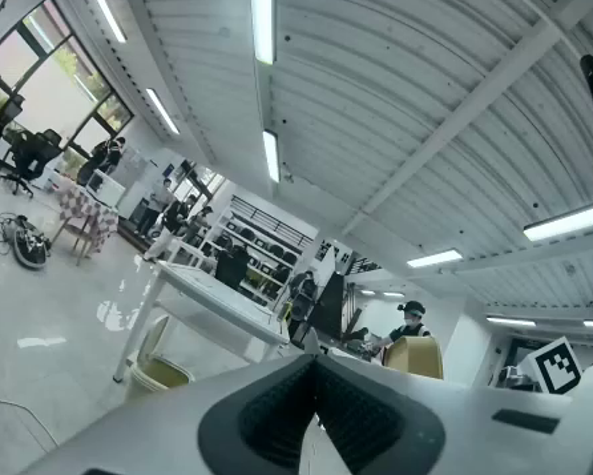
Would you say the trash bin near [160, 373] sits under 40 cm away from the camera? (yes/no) No.
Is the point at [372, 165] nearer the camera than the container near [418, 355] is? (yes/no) No.
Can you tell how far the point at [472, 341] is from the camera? ~333.9 cm.
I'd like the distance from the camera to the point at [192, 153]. ~480.7 cm.
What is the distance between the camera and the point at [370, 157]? ~245.3 cm.
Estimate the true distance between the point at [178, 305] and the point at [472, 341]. ~571.2 cm.
